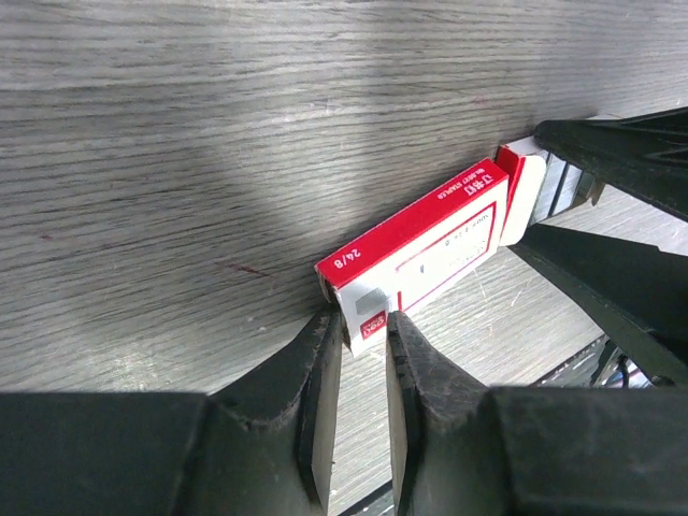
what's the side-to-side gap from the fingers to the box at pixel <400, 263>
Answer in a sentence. My estimate is 0.5 in right.
